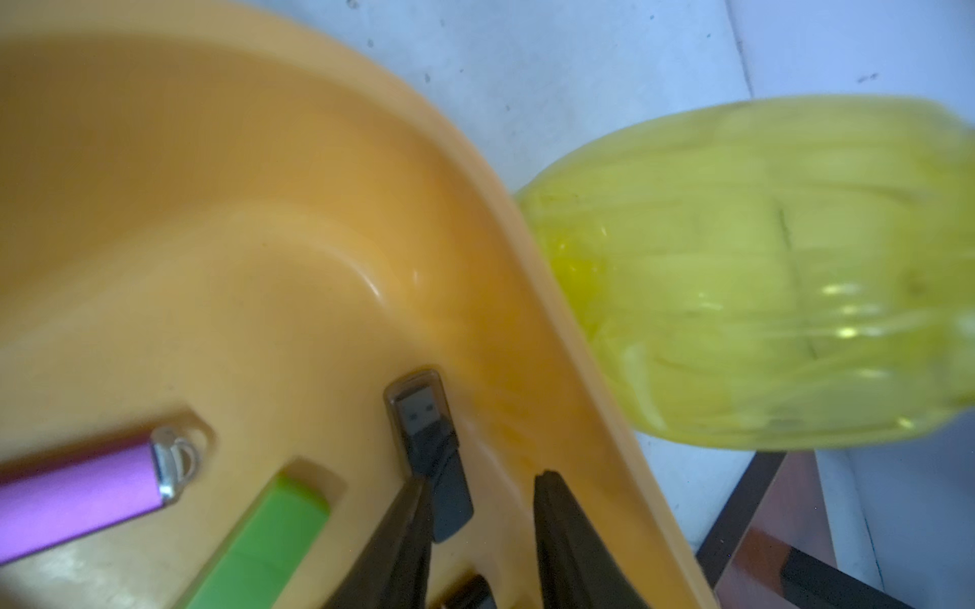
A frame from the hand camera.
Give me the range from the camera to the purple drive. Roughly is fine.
About 75 mm from the camera.

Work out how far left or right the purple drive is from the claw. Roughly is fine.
Roughly 82 mm left for the purple drive.

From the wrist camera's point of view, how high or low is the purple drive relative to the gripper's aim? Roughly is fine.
Shift 21 mm up to line up.

